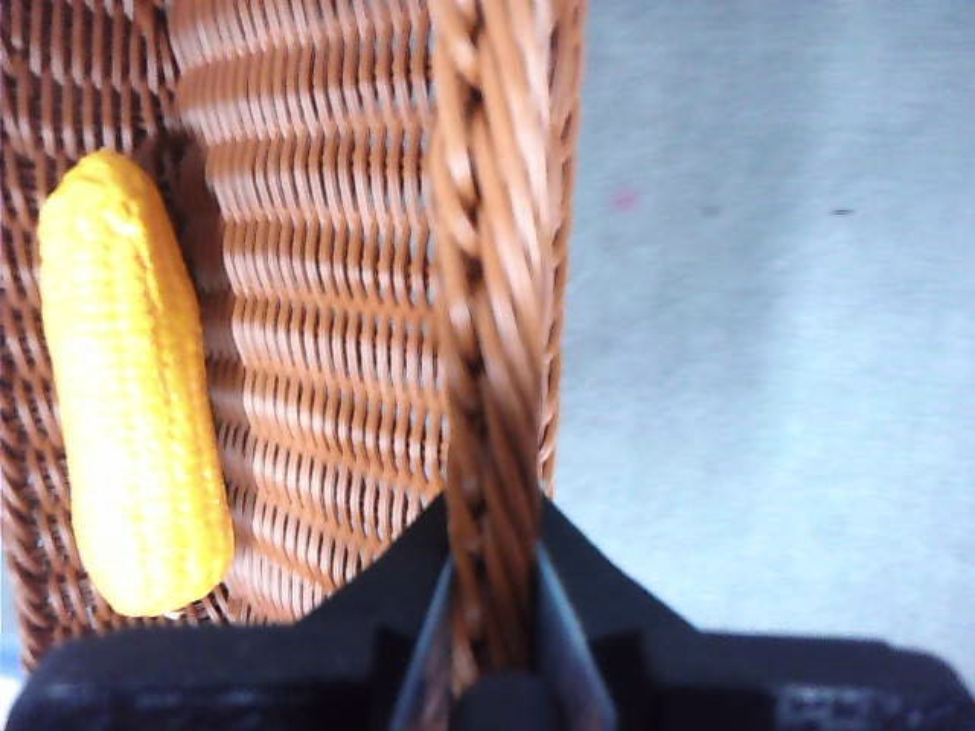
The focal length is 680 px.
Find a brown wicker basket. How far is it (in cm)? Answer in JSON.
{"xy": [367, 305], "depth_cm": 17.8}
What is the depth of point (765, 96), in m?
0.295
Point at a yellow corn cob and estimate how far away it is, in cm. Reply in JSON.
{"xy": [131, 381], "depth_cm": 19.4}
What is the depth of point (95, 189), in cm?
19.0
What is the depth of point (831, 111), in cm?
29.2
